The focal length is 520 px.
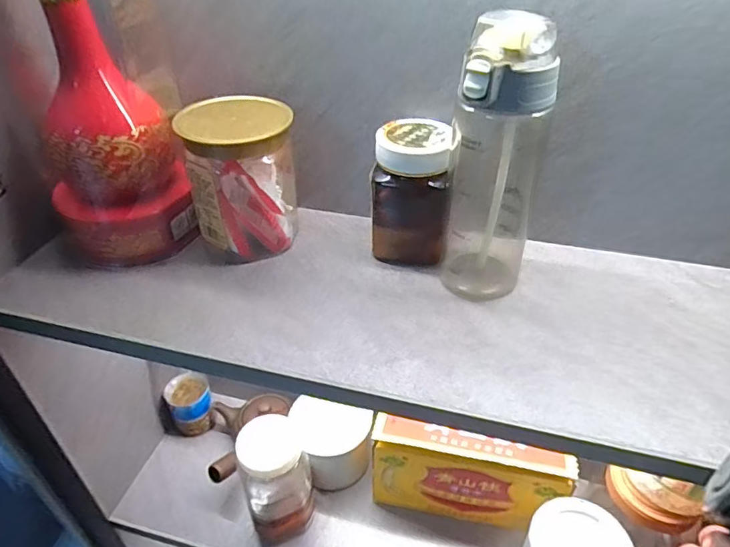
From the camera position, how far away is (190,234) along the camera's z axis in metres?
0.50

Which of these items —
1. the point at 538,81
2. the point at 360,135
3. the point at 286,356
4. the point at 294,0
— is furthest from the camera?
the point at 360,135

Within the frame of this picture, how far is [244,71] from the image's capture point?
47.9 cm

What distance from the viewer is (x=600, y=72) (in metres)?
0.40

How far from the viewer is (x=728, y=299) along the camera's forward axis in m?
0.43

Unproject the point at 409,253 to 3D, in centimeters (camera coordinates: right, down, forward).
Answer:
(4.0, -1.8, 47.0)

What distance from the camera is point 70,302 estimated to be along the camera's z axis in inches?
17.85

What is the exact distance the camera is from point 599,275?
462 mm

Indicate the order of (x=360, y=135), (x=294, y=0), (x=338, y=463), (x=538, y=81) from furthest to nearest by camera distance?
(x=338, y=463)
(x=360, y=135)
(x=294, y=0)
(x=538, y=81)

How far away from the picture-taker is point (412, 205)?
44.9 cm

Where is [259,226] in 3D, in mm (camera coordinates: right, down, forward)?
(-96, -43, 474)

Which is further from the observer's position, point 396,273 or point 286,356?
point 396,273

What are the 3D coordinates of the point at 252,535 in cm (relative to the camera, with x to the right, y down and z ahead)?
(-14.0, 32.7, 64.8)

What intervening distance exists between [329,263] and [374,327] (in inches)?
3.74

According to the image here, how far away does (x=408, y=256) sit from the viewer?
47.1 cm

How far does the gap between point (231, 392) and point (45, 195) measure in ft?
1.37

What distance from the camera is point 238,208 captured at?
0.46m

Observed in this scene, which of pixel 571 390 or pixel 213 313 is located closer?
pixel 571 390

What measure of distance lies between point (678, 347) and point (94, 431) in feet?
2.05

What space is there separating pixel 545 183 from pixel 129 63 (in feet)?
1.18

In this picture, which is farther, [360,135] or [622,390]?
[360,135]

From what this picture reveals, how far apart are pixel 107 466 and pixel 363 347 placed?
18.00 inches

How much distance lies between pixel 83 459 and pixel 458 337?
492 millimetres
